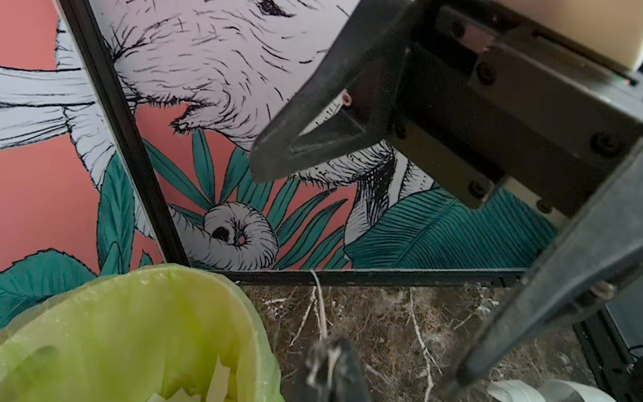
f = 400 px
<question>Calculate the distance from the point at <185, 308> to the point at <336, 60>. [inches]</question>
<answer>roughly 14.5 inches</answer>
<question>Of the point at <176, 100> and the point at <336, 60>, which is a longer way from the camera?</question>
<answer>The point at <176, 100>.</answer>
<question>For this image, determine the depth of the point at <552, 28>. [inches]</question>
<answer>Estimated at 4.9 inches.</answer>
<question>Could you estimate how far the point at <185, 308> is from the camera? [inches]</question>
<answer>Somewhere near 17.1 inches.</answer>
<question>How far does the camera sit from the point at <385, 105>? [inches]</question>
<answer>Depth: 6.5 inches.</answer>
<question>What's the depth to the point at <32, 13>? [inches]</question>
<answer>Depth: 21.8 inches.</answer>
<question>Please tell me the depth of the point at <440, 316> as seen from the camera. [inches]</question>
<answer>26.9 inches or so.</answer>
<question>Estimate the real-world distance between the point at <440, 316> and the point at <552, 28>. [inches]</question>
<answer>About 24.2 inches apart.</answer>
